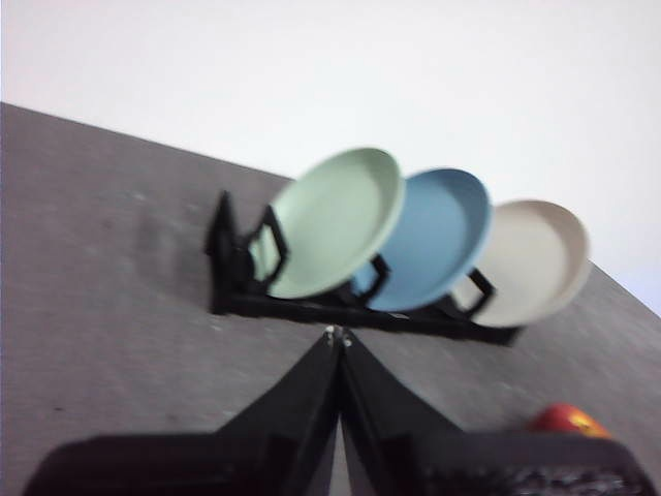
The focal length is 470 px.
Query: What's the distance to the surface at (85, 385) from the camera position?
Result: 33.5cm.
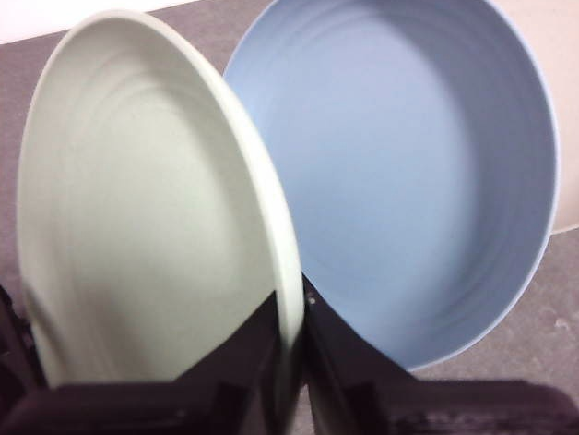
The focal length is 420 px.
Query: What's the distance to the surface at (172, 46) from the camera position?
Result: 12.8cm.
